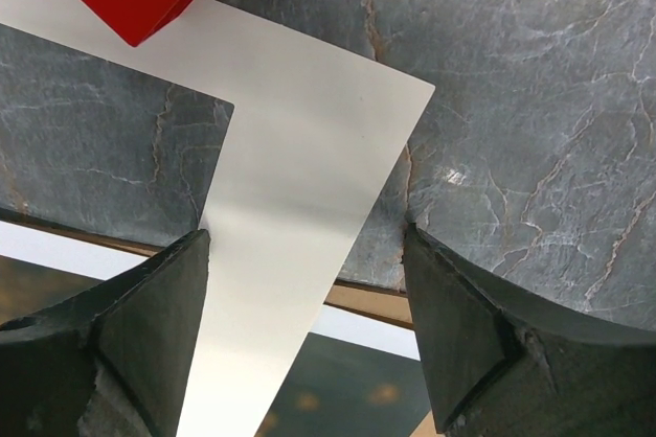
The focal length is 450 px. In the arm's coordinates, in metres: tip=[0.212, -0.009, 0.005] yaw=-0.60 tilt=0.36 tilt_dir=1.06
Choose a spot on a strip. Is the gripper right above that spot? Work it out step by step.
Strip: pixel (329, 108)
Where the gripper would land: (305, 235)
Error right in the picture: about 0.007 m
Error up in the picture: about 0.045 m
Picture right, in the arm's axes = (cos(yaw), sin(yaw)) = (cos(-0.60), sin(-0.60)) = (0.825, -0.565)
Picture up, in the arm's axes = (-sin(yaw), cos(yaw)) = (0.565, 0.825)
Move = error right * picture right + error up * picture up = 0.007 * (0.825, -0.565) + 0.045 * (0.565, 0.825) = (0.031, 0.033) m
Target = tip + move = (0.212, -0.009) + (0.031, 0.033) = (0.243, 0.024) m
Length of the move = sqrt(0.031^2 + 0.033^2) = 0.045 m
Lined up (within 0.02 m)? 0.045 >= 0.02, so no
